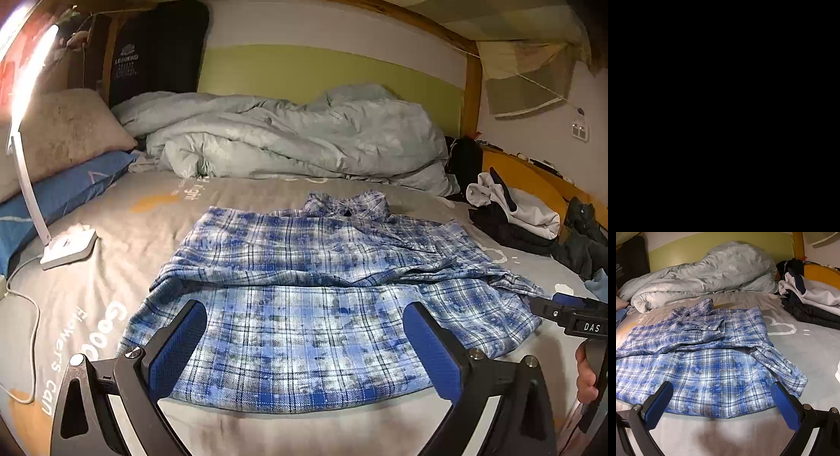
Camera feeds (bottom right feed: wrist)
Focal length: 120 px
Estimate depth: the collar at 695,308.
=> The collar at 695,308 has a depth from the camera of 0.453m.
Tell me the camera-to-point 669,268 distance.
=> Looking through the camera, point 669,268 is about 0.659m away.
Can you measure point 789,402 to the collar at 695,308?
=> The real-world distance between point 789,402 and the collar at 695,308 is approximately 0.465m.
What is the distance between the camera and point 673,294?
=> Point 673,294 has a depth from the camera of 0.604m.
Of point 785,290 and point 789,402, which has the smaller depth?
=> Between point 785,290 and point 789,402, the one that comes first in depth is point 789,402.
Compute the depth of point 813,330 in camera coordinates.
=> In this image, the depth of point 813,330 is roughly 0.281m.
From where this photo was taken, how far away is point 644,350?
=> Point 644,350 appears at a camera distance of 0.275m.
